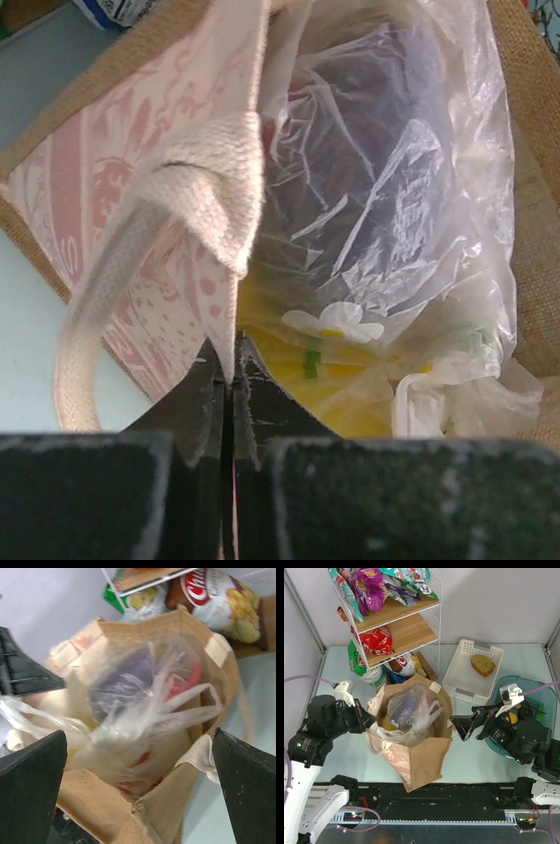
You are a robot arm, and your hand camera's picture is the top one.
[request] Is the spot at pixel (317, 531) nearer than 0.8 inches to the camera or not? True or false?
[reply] false
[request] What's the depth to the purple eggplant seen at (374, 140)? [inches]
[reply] about 7.4 inches
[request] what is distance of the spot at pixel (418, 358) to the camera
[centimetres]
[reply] about 21.5 centimetres
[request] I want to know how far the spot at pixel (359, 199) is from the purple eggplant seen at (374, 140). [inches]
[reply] about 0.9 inches
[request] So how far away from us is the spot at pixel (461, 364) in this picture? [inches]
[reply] about 8.5 inches
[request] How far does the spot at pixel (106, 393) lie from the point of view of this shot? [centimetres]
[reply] about 34.8 centimetres
